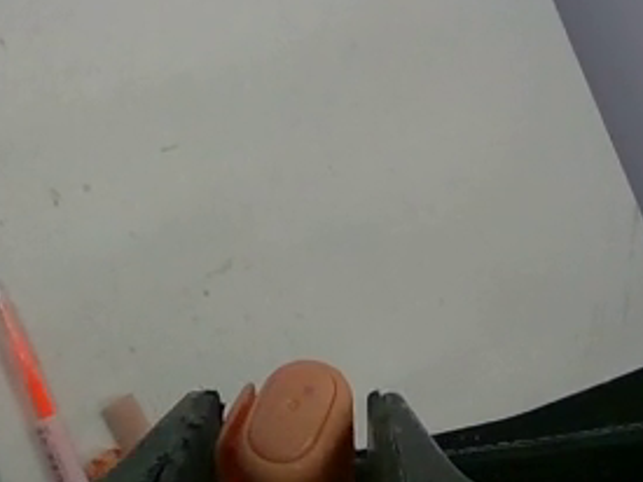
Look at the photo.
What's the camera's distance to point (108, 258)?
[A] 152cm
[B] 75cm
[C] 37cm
C
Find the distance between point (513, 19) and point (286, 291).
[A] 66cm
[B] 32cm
B
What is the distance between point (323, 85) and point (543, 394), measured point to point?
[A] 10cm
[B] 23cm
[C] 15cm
B
